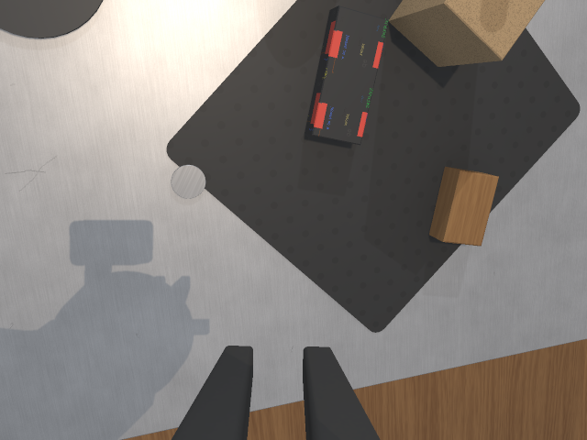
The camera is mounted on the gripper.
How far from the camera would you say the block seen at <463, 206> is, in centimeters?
Around 42.1 cm
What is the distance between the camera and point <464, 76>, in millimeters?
Around 421 mm
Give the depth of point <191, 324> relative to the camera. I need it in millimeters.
Around 414 mm
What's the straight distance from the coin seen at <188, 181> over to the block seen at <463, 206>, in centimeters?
Around 22.7 cm
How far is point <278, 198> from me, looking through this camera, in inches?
Around 16.0 in
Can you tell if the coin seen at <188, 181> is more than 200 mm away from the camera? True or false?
True
